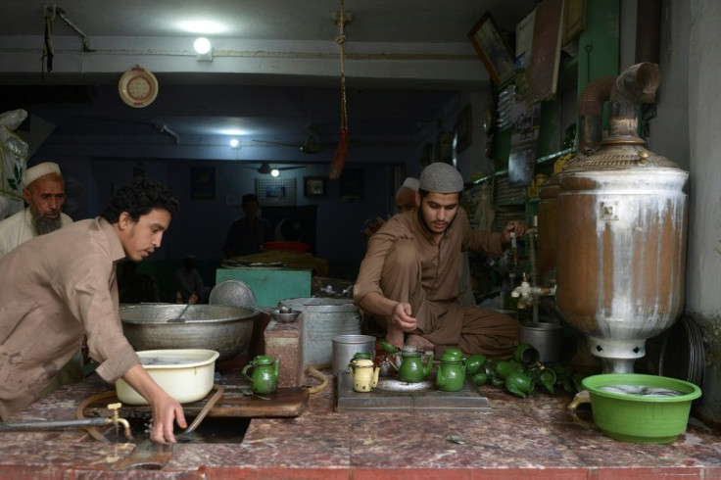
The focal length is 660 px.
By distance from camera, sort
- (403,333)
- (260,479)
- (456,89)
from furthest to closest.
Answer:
(456,89)
(403,333)
(260,479)

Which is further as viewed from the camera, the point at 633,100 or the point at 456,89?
the point at 456,89

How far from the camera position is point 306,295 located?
6.21 meters

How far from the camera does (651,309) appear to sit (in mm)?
2908

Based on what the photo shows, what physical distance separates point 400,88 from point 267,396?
5.31 meters

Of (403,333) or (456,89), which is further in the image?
(456,89)

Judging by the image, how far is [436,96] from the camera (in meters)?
9.52

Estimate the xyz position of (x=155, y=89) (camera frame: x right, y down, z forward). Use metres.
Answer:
(-2.07, -1.51, 6.70)

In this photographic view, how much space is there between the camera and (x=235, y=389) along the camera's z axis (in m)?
3.16

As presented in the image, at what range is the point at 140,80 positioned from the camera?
671 cm

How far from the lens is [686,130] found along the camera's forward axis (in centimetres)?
335

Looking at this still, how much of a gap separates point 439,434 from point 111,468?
124 centimetres

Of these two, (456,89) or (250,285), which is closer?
(250,285)

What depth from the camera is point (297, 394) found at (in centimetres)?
306

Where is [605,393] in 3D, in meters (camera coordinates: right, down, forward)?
(0.96, 0.60, 2.61)

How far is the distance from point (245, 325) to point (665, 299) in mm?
1991

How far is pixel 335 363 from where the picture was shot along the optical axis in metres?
3.57

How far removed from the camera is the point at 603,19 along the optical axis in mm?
4172

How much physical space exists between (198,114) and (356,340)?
794 centimetres

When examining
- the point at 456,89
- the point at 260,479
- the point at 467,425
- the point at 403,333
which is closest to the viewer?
the point at 260,479

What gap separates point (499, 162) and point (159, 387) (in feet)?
16.1

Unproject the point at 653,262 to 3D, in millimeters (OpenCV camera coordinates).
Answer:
(1284, 96, 2910)

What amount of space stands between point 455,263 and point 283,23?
3.25 meters
